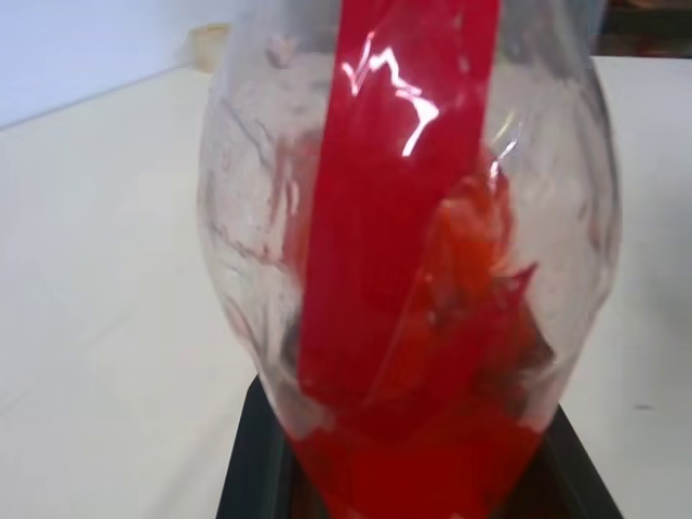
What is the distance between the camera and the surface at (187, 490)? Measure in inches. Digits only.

6.0

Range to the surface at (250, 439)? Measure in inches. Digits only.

2.5

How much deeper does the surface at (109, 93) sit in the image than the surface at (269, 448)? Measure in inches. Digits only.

19.7

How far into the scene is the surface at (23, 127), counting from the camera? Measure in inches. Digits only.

19.0

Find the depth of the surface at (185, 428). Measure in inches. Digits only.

6.8

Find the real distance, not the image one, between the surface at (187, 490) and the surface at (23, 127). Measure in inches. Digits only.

20.1

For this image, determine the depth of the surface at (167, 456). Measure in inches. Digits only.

6.4

